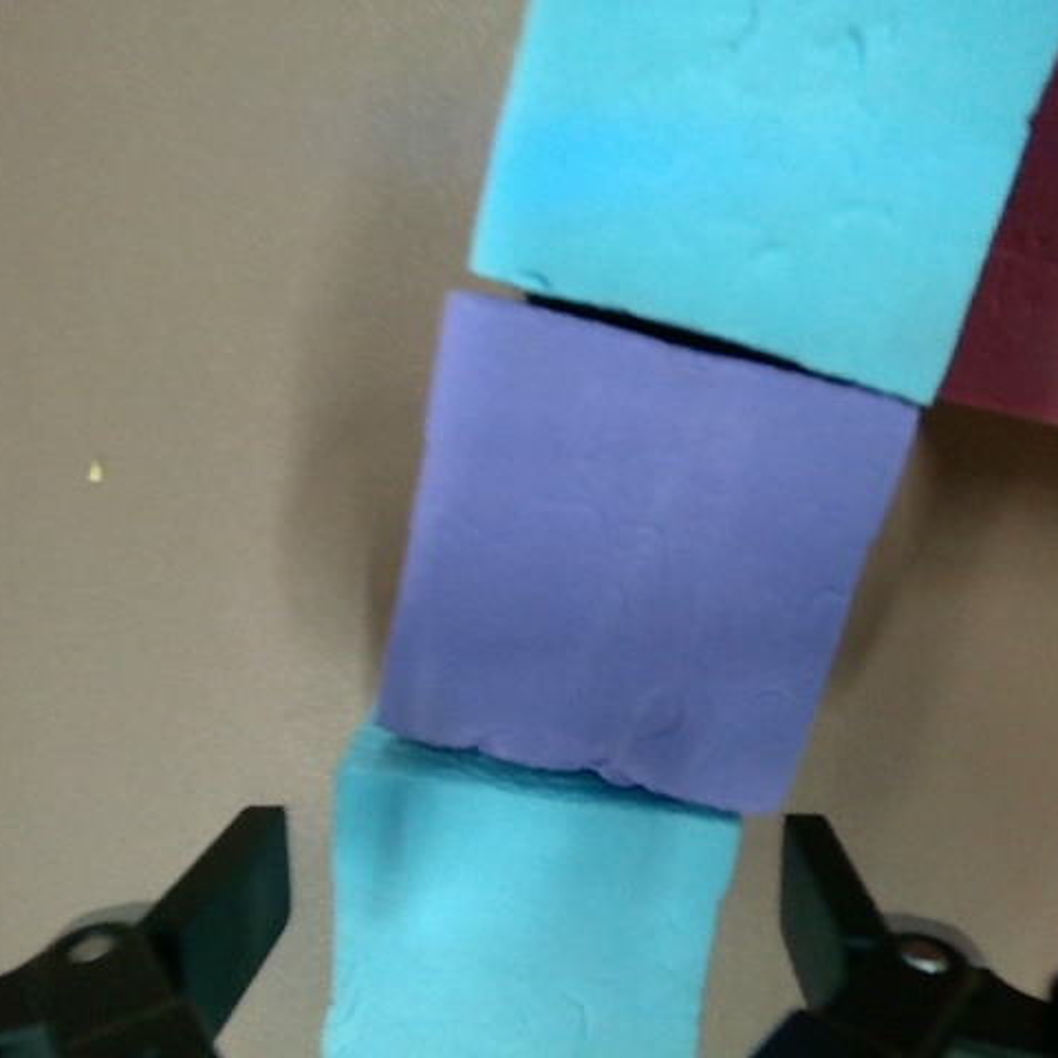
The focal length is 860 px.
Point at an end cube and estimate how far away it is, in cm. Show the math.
Position in the image: (516, 869)
Edges: (334, 889), (719, 909)
Size in pixels = √((719 − 334)² + (909 − 889)²) = 386 px
Physical size ≈ 5.5 cm
Depth = focal length × physical size ÷ size in pixels = 860 × 5.5 ÷ 386 = 12.3 cm
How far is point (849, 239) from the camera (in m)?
0.10
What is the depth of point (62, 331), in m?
0.16
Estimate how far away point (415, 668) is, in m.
0.11
